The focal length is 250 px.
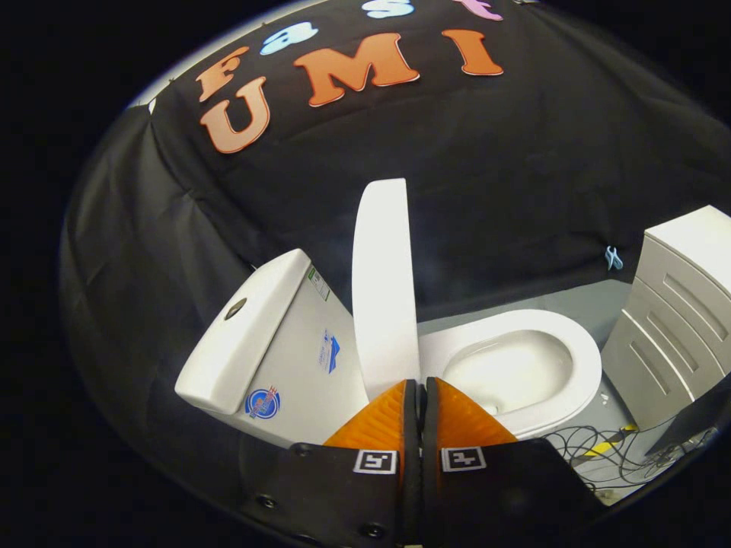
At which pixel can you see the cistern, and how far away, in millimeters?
(260, 342), 290 millimeters

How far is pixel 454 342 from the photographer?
516mm

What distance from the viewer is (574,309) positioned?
2.844 feet

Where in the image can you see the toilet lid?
[382, 281]

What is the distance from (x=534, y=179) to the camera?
29.49 inches

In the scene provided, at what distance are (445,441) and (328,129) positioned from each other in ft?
3.090

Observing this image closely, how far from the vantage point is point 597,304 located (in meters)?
0.823

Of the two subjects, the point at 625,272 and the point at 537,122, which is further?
the point at 625,272

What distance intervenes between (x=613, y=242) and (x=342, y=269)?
1352mm

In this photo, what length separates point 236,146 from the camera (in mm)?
754

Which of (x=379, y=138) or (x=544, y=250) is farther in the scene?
(x=544, y=250)

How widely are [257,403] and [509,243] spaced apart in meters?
1.066

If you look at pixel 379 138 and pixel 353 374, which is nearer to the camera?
pixel 353 374

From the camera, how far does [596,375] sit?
0.896 ft

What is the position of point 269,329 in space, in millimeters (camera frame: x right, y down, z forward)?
(-135, 83, 316)

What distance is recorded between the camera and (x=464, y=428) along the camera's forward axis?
0.079 m

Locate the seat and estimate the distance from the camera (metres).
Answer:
(534, 365), 0.468 metres

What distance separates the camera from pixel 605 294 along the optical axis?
0.846m

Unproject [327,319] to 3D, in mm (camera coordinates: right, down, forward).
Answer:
(-76, 100, 479)

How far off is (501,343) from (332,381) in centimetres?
40.2
